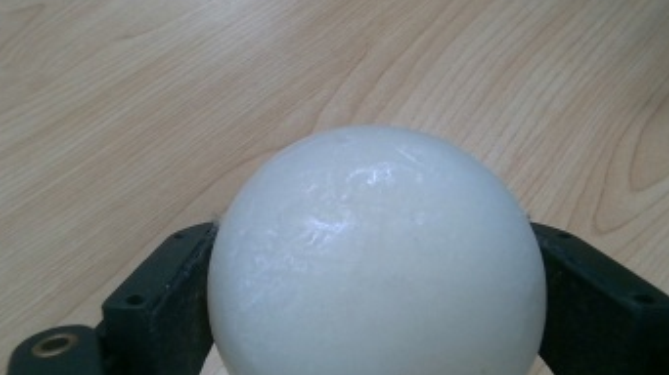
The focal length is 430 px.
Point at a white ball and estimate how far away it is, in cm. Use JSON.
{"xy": [376, 280], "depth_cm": 6.7}
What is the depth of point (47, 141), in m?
0.188
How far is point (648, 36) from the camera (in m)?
0.211
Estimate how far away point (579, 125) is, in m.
0.190
